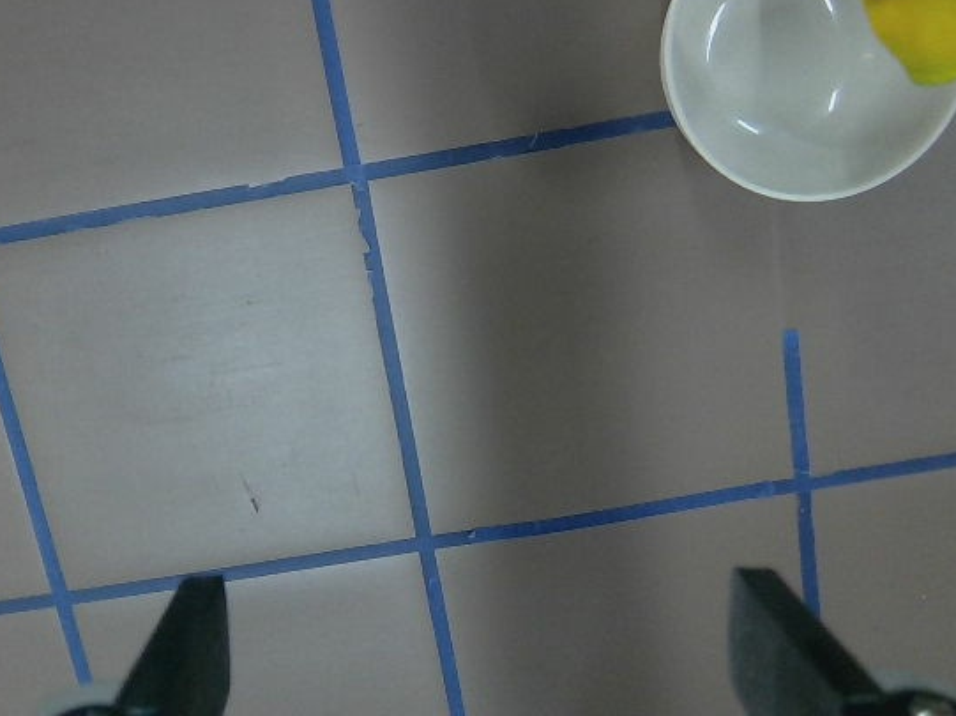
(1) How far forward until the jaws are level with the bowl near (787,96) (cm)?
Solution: 31.6
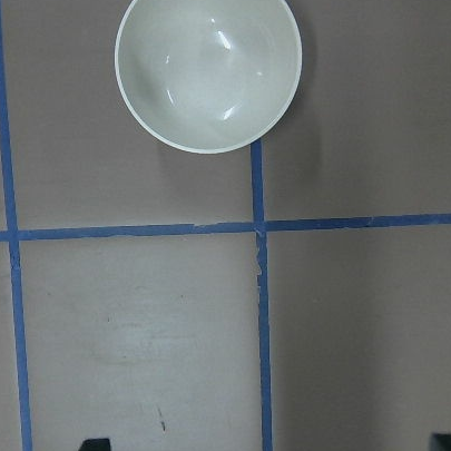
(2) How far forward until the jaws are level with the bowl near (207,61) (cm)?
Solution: 34.2
